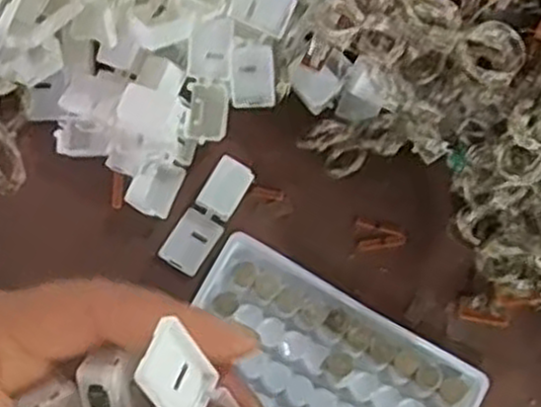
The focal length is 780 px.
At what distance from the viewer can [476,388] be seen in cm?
35.1

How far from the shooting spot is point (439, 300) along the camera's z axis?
367mm

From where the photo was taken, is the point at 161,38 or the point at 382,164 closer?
the point at 161,38

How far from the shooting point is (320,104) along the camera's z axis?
368 mm

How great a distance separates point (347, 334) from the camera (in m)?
0.353

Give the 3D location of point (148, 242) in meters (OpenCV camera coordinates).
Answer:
(-0.056, 0.018, 0.355)

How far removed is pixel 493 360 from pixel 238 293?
0.389ft

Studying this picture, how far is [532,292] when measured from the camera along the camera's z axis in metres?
0.356

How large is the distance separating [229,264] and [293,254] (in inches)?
1.23

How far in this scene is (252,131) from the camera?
1.207 ft

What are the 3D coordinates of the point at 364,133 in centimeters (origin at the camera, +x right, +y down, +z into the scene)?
(4.3, -3.2, 36.6)

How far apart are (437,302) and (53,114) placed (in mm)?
198

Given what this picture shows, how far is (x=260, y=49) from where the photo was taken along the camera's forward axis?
35.6 centimetres

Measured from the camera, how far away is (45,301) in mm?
211

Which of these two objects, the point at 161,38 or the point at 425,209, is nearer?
the point at 161,38

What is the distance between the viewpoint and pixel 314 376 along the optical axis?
34.7cm

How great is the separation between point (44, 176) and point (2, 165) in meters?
0.034

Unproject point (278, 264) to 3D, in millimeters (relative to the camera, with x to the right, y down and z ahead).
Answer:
(4, 28, 358)

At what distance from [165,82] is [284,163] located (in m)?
0.068

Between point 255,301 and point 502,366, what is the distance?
0.115m
